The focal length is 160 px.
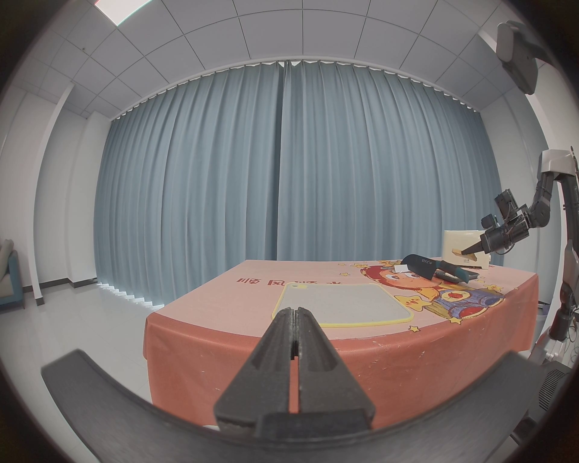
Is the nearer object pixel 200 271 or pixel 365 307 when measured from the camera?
pixel 365 307

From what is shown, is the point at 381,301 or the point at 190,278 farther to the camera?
the point at 190,278

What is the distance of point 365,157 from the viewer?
1219mm

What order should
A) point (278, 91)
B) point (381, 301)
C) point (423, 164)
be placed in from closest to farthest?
point (381, 301) → point (423, 164) → point (278, 91)

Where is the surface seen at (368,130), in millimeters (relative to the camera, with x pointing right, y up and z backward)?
(741, 925, -1208)

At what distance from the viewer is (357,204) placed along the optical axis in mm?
1225

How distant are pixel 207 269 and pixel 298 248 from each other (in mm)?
833

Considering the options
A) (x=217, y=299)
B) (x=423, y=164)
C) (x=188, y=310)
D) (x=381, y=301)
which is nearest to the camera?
(x=188, y=310)

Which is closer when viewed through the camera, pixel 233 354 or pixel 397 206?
pixel 233 354

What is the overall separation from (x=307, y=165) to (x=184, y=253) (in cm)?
136.2

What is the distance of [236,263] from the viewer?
1279 mm

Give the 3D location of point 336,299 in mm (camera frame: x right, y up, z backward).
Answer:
(105, -150, -319)

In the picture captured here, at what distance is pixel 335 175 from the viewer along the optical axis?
1.236 m

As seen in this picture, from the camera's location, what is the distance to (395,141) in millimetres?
1194

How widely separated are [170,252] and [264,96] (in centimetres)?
180.5

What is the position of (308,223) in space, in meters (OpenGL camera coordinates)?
(0.162, 0.056, -1.244)

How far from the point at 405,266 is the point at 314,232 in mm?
805

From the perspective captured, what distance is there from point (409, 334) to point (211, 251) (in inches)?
56.38

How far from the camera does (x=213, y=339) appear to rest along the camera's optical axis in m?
0.182

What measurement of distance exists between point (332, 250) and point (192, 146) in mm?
1634

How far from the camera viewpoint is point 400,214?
120.3 cm

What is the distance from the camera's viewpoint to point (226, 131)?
1284 mm

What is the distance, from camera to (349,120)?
122.3cm
